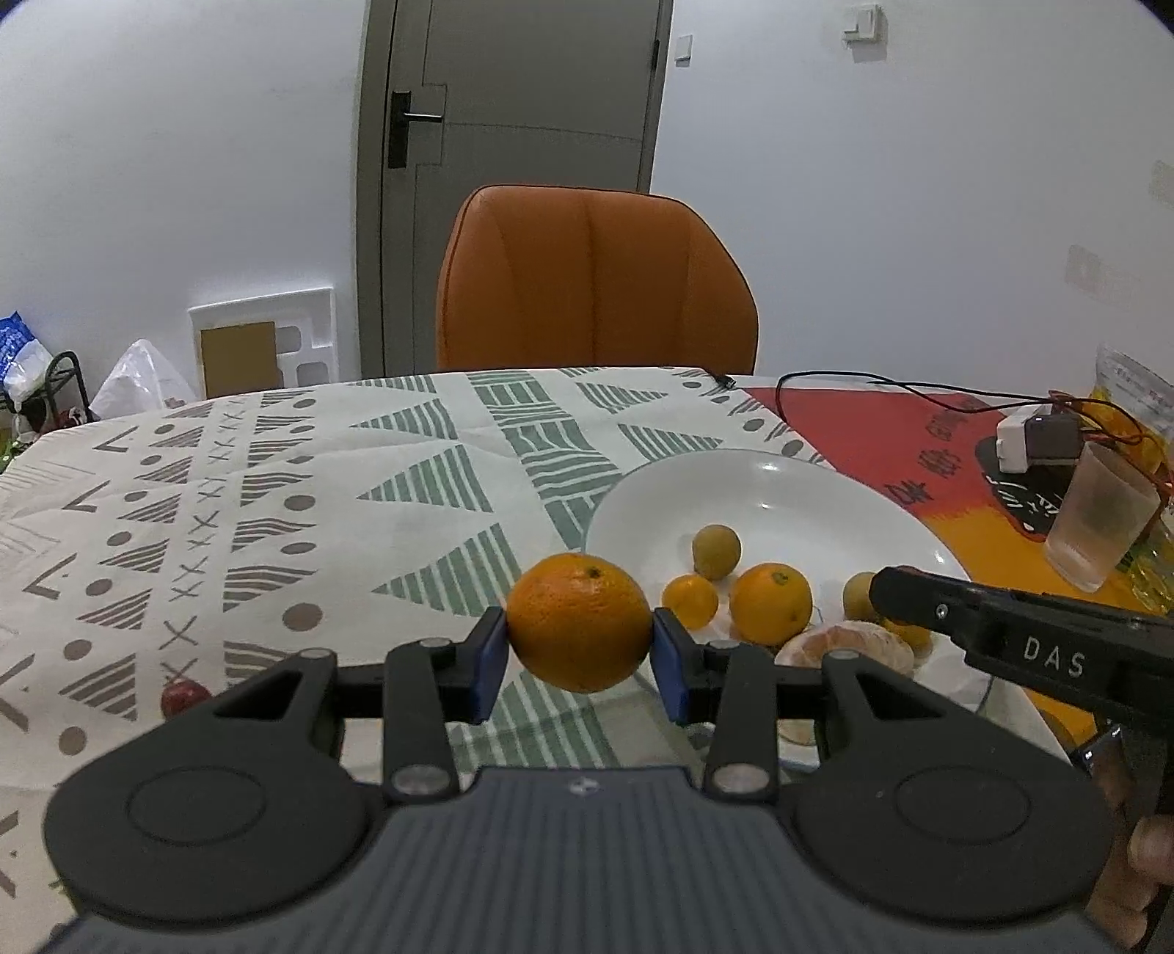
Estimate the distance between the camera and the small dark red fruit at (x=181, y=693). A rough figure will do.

159 mm

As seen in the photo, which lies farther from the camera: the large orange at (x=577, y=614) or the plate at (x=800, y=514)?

the plate

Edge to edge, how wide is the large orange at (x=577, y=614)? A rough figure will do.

39 mm

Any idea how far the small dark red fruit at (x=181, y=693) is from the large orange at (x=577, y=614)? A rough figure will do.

164 mm

